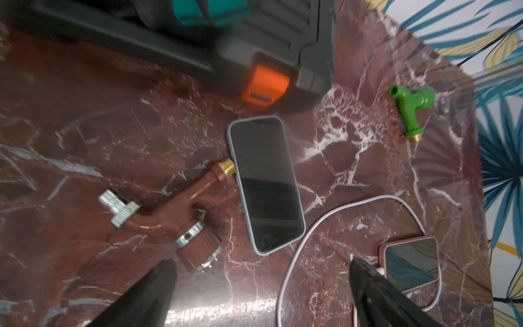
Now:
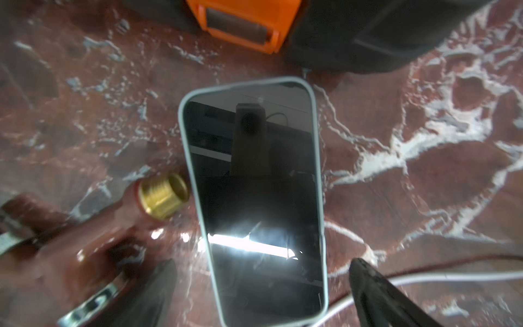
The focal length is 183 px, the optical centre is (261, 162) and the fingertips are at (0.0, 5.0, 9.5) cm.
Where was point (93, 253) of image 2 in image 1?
[188, 204]
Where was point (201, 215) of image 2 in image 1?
[240, 182]
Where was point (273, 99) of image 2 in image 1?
[267, 124]
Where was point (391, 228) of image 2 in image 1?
[323, 183]
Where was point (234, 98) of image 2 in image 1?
[251, 124]
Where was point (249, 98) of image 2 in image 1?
[258, 124]
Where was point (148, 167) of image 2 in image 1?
[207, 161]
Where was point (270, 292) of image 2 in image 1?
[278, 225]
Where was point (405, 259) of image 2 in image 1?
[333, 199]
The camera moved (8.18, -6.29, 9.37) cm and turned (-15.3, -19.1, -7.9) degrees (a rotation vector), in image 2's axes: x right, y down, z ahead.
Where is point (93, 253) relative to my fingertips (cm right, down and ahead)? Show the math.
Match in image 1: (188, 204)
Lens distortion: small
With the camera's turn undone = (188, 204) rotated by (15.3, 19.1, 7.9) degrees = (252, 147)
Parallax in x = 252 - 93 = 159 px
Pixels from centre = 252 - 261 = -9 px
Depth = (focal length · move right - pixels from centre · move ahead) / parallax = (183 · 8.18 - (-9) · 9.37) / 159 = (1496.94 - (-84.33)) / 159 = 1581.27 / 159 = 9.9 cm
Right of the camera ≈ -9.2 cm
Down from the camera ≈ 4.6 cm
Offset = (right, down, depth) - fingertips = (-9.2, 4.6, 9.9) - (0.0, 5.0, 9.5) = (-9.2, -0.4, 0.4) cm
Between the fingers? no
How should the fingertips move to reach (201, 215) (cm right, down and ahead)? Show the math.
Match in image 1: (240, 182)
Lens distortion: small
With the camera's turn undone = (240, 182) rotated by (15.3, 19.1, 7.9) degrees = (303, 134)
Parallax in x = 303 - 201 = 102 px
Pixels from centre = 303 - 261 = 42 px
Depth = (focal length · move right - pixels from centre · move ahead) / parallax = (183 · 8.18 - 42 · 9.37) / 102 = (1496.94 - 393.54) / 102 = 1103.4 / 102 = 10.8 cm
Right of the camera ≈ -3.6 cm
Down from the camera ≈ 3.0 cm
Offset = (right, down, depth) - fingertips = (-3.6, 3.0, 10.8) - (0.0, 5.0, 9.5) = (-3.6, -2.0, 1.3) cm
Between the fingers? no
